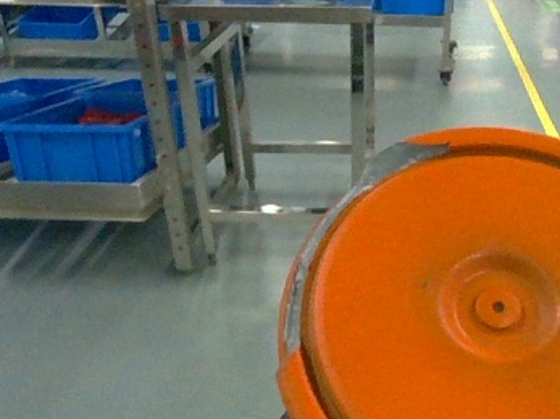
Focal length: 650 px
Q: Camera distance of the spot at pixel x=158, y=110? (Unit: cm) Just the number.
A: 180.6
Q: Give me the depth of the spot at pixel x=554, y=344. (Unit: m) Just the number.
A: 0.061
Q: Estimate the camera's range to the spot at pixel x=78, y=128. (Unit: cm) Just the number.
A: 177.1
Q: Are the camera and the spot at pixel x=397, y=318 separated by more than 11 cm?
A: No
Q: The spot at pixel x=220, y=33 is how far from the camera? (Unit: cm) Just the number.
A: 212.2
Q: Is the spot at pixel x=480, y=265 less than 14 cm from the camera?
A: Yes
